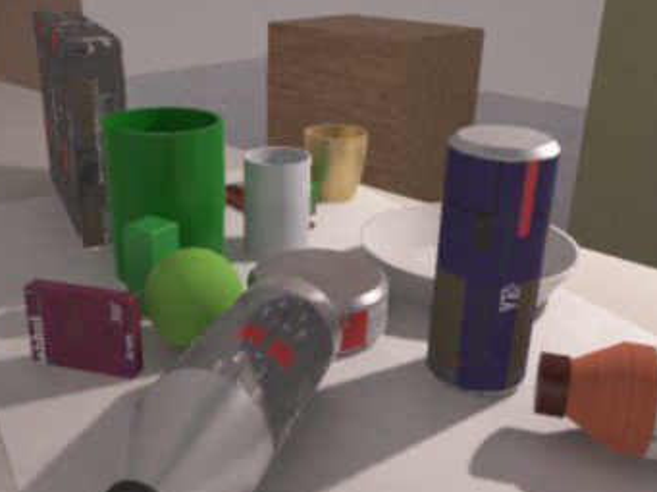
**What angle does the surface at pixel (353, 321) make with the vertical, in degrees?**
0°

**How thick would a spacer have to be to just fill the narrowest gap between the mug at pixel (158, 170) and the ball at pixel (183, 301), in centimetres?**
3.9 cm

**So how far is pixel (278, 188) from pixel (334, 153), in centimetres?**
13.0 cm

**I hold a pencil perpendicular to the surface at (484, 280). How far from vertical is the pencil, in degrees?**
90°

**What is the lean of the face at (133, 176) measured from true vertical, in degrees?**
0°

